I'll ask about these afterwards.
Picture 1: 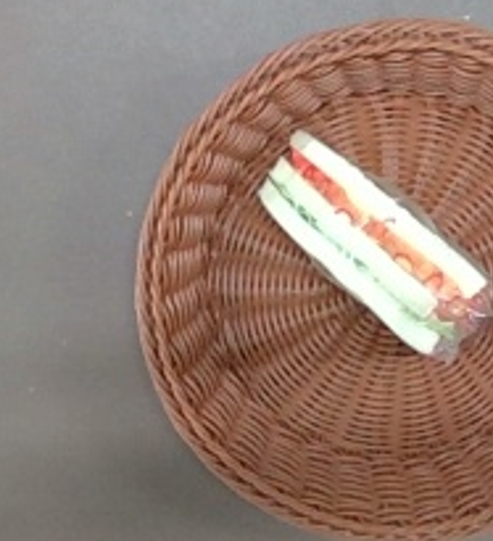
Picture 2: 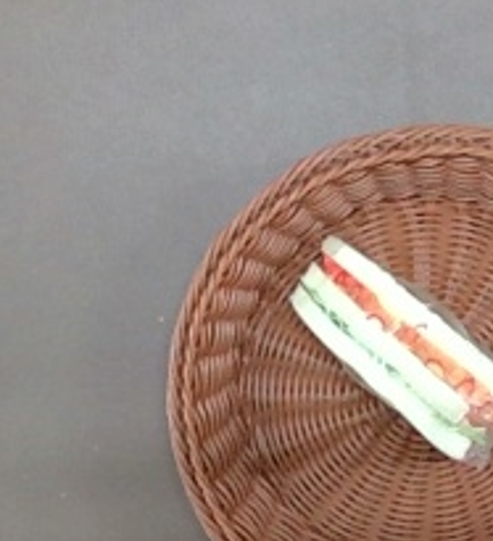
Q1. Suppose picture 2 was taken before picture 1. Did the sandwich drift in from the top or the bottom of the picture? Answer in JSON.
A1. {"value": "the bottom"}

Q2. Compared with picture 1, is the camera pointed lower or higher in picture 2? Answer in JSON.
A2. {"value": "higher"}

